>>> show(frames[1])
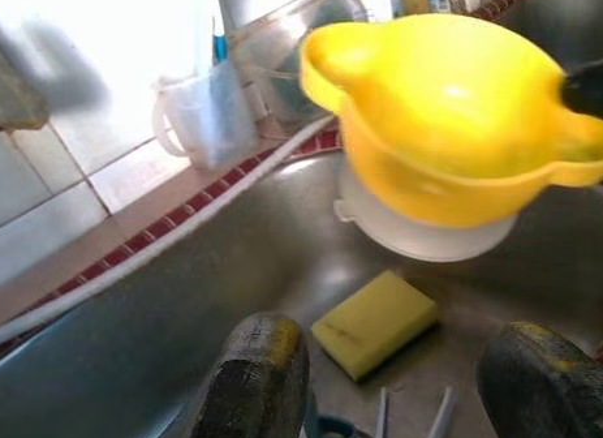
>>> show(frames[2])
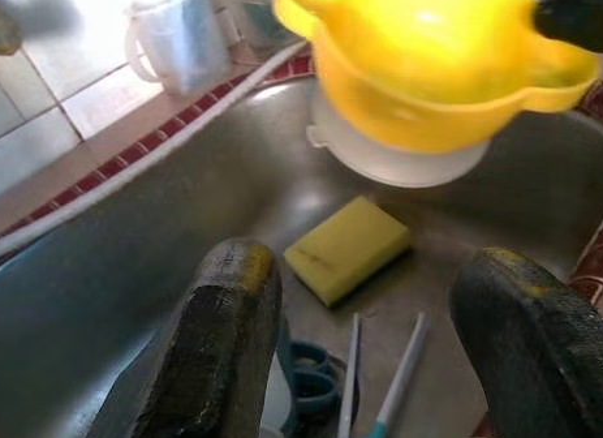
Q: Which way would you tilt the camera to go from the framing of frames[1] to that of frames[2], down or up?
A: down
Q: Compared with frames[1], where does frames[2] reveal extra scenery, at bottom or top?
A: bottom
